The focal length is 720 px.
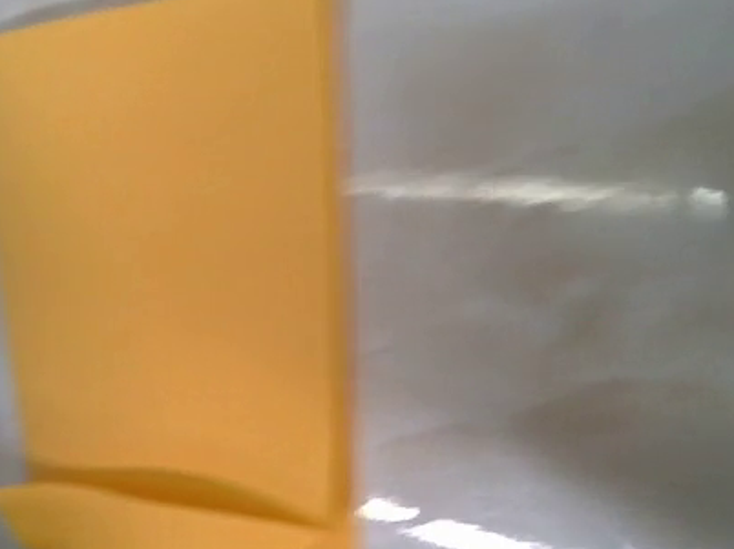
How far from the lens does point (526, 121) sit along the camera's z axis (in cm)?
10.6

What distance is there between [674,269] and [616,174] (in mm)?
15

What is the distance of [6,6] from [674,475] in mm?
158

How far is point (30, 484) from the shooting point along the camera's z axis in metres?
0.173

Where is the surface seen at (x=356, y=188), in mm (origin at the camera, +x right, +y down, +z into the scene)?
(-2, -14, 119)

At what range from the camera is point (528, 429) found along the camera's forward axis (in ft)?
0.363

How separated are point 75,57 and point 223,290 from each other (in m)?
0.059

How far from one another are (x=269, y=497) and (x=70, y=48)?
0.100 metres

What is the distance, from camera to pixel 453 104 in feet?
0.362

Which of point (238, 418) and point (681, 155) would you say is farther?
point (238, 418)

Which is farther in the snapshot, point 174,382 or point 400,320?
point 174,382

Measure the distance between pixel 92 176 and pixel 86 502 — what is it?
0.253 feet

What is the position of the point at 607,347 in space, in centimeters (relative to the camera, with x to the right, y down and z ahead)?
(3.3, 1.0, 10.4)

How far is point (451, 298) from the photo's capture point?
0.374 ft

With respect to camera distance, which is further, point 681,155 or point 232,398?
point 232,398

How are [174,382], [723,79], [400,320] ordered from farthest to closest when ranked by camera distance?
[174,382] > [400,320] > [723,79]

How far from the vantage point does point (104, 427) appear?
0.511ft

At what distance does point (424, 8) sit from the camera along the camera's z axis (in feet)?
0.363

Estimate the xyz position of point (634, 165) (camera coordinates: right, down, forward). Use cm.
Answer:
(3.5, -1.4, 10.0)

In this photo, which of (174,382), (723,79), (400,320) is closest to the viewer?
(723,79)

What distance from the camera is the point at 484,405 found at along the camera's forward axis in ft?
0.372

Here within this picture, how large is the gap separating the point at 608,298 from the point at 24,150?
127 millimetres

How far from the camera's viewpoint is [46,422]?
166 millimetres
